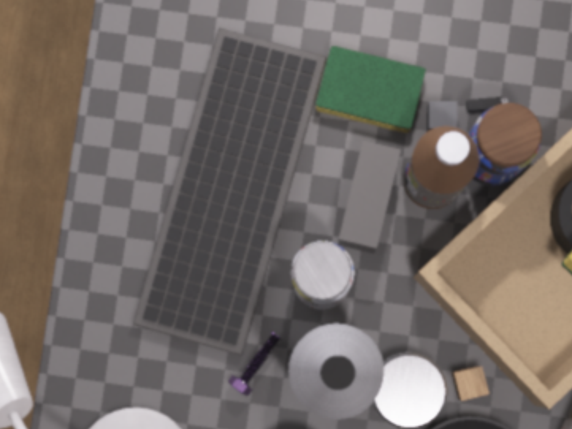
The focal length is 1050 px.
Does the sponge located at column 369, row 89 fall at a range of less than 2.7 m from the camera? yep
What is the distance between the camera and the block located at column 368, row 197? Close to 1.15 m.
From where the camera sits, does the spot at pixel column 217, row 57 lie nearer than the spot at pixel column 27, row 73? yep
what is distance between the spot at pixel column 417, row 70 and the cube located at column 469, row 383 That's roughly 0.36 m.
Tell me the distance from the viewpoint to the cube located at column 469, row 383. Roughly 1.15 m from the viewpoint.
